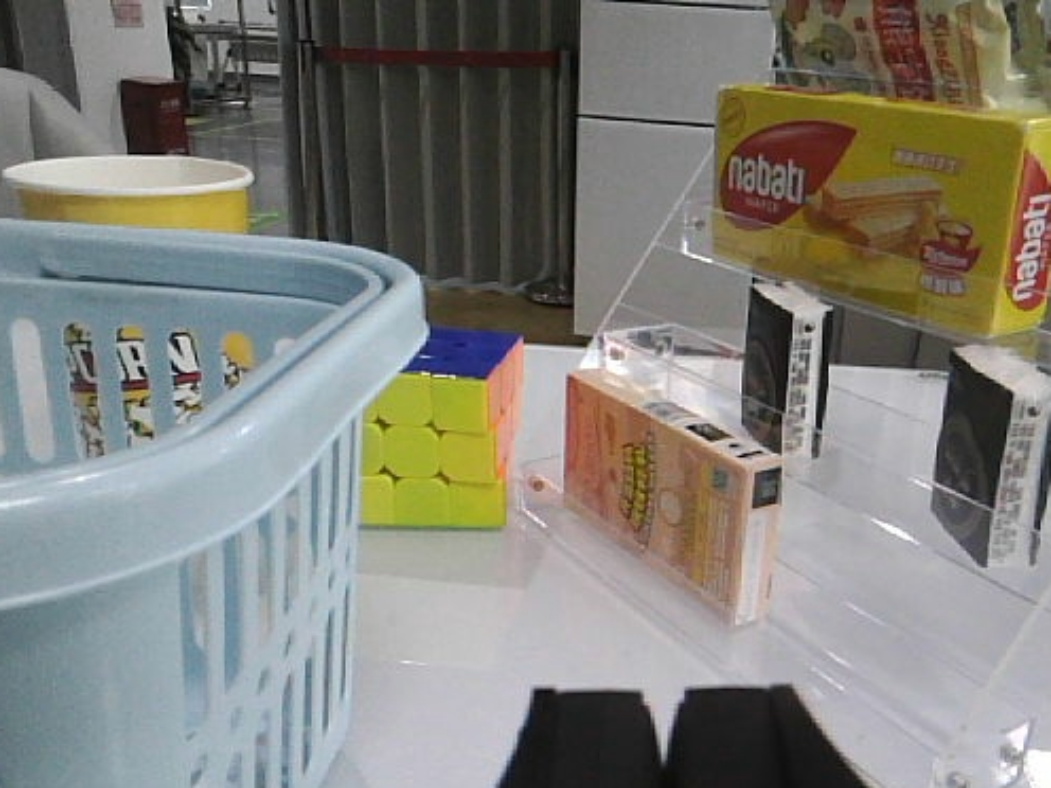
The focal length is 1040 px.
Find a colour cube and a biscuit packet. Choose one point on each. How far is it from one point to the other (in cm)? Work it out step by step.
Colour cube: at (441, 424), depth ≈ 55.1 cm
Biscuit packet: at (973, 54), depth ≈ 47.5 cm
Difference across the image ≈ 30.3 cm
Depth difference = 55.1 - 47.5 = 7.6 cm
Distance = sqrt(difference across the image^2 + depth difference^2) = sqrt(30.3^2 + 7.6^2) = 31.2 cm
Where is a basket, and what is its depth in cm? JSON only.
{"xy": [168, 520], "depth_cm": 19.2}
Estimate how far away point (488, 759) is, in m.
0.406
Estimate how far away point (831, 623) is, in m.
0.513
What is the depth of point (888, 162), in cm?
47.5
